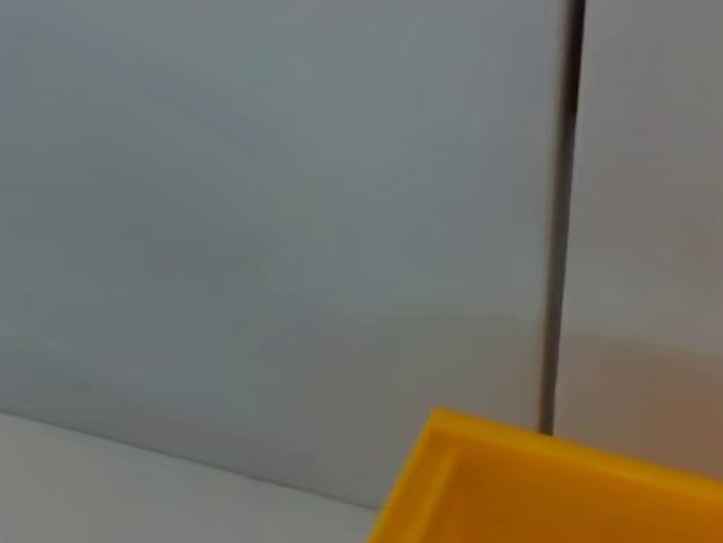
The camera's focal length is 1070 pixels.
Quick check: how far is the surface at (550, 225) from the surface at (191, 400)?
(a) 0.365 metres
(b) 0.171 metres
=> b
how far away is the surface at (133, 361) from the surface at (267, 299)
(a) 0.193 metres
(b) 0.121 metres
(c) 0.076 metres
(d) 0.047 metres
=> c
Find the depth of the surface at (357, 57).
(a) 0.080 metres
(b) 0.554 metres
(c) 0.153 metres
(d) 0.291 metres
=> d
